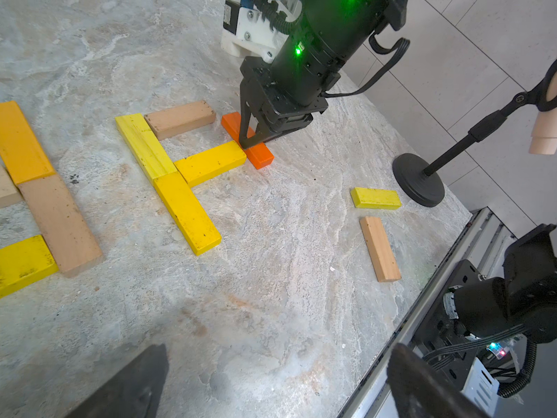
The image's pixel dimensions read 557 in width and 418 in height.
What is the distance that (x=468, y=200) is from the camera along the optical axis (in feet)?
1.844

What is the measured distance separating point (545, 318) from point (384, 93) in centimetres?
53.9

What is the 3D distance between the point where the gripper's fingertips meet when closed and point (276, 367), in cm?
14.9

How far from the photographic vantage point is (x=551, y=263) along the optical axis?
230 millimetres

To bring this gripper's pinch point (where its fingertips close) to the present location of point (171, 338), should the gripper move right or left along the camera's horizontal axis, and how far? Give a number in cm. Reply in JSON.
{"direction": "left", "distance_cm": 9.1}

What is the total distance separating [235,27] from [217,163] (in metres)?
0.138

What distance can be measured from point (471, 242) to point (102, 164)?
597 mm

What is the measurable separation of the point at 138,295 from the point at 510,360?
0.478 meters

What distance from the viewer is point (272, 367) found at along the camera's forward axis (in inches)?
8.43

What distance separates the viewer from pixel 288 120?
263 mm

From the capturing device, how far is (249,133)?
12.43 inches

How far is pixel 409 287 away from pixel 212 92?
40.1cm

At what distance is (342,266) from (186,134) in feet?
0.856

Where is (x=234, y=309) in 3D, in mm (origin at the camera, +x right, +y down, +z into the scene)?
(-44, 93, 227)

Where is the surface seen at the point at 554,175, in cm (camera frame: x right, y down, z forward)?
(53.3, -6.0, 45.8)

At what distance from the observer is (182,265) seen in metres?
0.230

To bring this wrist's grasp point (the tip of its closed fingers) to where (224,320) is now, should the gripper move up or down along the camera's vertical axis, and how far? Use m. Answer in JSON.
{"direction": "down", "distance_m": 0.046}

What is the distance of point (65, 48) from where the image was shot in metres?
0.309

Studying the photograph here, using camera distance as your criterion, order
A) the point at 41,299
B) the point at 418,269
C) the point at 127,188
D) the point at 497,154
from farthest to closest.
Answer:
1. the point at 497,154
2. the point at 418,269
3. the point at 127,188
4. the point at 41,299

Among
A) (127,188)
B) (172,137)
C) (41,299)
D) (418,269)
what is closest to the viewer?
(41,299)

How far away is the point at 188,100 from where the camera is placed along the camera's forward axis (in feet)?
1.133

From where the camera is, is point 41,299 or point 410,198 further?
point 410,198

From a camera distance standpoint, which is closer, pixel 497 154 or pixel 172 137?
pixel 172 137

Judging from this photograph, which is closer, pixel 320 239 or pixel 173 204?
pixel 173 204

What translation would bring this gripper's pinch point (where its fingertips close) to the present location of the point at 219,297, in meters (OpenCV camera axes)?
(-0.058, 0.028, 0.134)

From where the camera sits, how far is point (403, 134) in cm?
61.6

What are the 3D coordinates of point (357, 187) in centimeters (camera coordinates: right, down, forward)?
(12.6, -3.1, 37.4)
